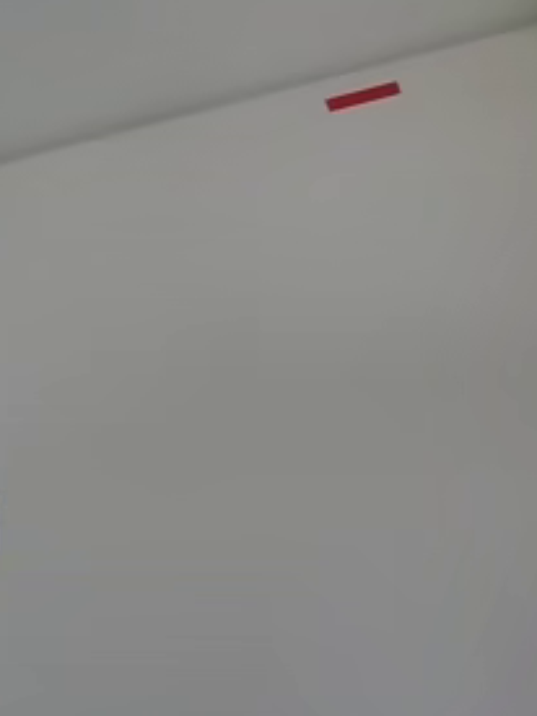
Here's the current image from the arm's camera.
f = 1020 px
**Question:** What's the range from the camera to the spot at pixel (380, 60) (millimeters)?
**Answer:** Around 638 millimeters.

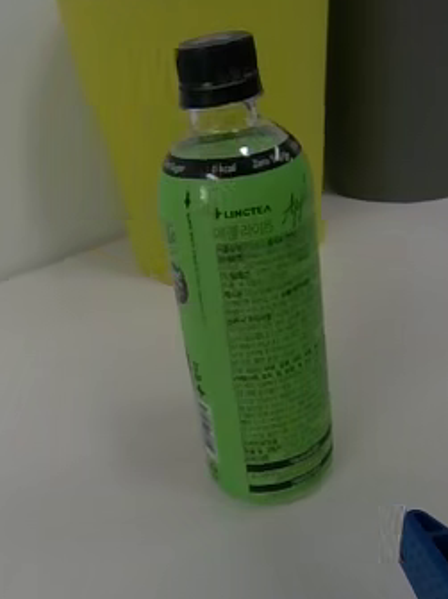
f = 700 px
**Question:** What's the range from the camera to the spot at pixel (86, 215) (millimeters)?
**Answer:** Around 645 millimeters.

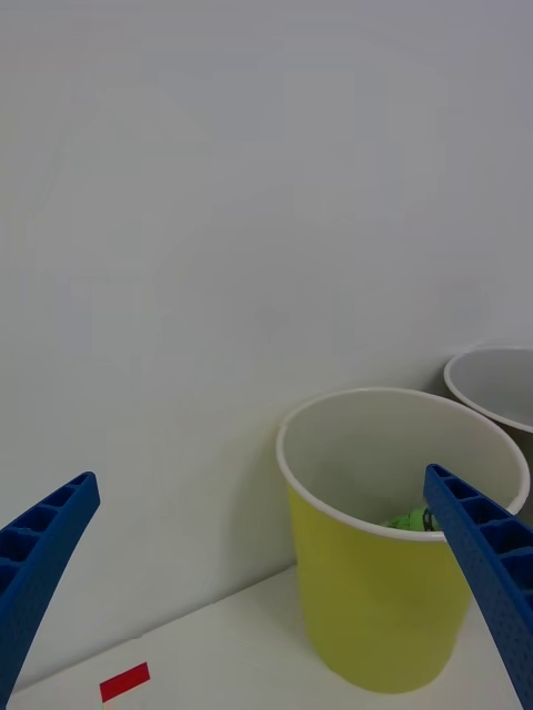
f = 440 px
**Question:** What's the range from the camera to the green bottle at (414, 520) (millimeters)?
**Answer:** Around 469 millimeters.

